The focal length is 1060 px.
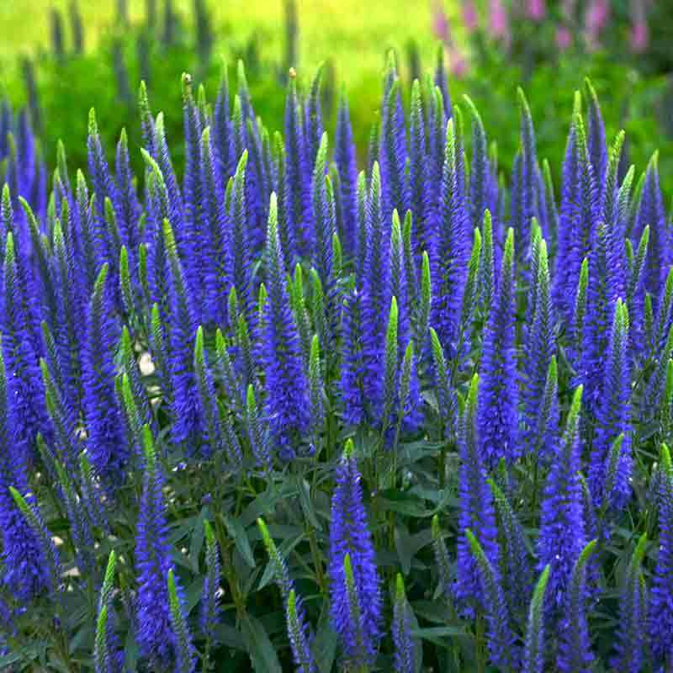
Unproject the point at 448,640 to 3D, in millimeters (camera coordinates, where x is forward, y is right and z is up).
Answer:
(2746, 290, -786)

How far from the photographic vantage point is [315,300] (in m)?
2.68

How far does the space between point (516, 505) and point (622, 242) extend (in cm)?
78

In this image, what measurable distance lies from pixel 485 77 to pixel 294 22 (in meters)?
1.92

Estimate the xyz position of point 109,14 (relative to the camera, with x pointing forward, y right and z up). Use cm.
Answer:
(1716, -366, 520)

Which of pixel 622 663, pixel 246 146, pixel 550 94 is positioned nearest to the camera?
pixel 622 663

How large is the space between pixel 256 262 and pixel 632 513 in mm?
1413

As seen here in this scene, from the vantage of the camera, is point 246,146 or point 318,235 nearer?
point 318,235

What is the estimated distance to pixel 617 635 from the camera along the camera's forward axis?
244cm

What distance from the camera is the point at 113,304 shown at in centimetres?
325

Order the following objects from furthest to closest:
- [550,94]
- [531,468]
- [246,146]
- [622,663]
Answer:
[550,94]
[246,146]
[531,468]
[622,663]

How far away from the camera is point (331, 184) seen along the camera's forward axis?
2.93m

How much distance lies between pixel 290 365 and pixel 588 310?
30.6 inches

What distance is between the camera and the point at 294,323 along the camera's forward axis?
2518 millimetres

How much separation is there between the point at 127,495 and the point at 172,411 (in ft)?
1.29

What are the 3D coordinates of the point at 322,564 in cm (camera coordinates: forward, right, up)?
(298, -4, -64)

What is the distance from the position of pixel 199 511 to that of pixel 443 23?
344 inches

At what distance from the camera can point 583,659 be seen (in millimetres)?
2207

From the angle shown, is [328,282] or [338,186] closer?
[328,282]

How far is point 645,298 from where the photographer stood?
2918 mm

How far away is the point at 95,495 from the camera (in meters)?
2.53

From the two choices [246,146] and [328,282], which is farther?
[246,146]

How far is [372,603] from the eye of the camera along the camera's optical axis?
7.73 feet
